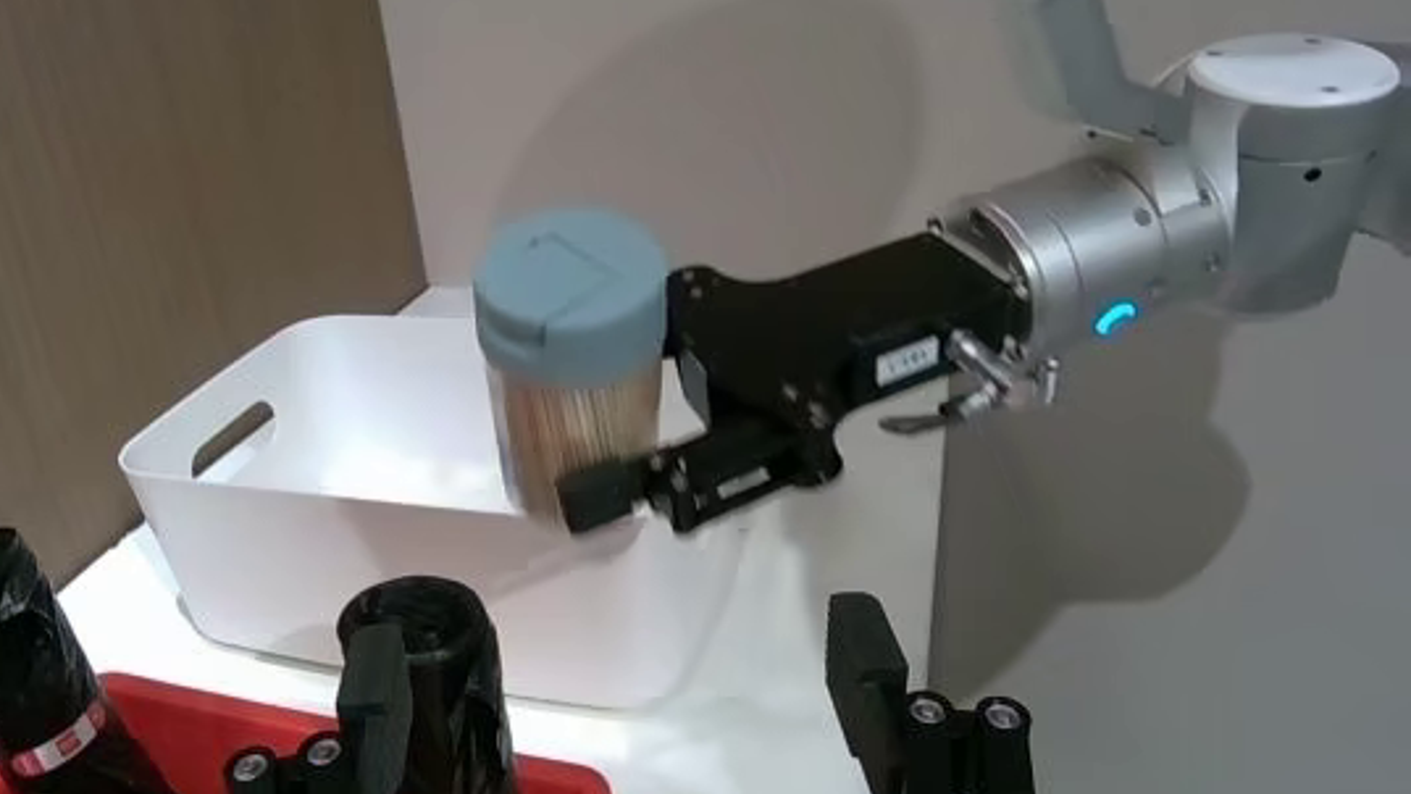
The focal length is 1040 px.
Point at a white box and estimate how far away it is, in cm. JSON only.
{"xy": [258, 556], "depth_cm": 50.7}
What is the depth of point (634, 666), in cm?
48.0
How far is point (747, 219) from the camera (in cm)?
87.6
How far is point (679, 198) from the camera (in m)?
0.89
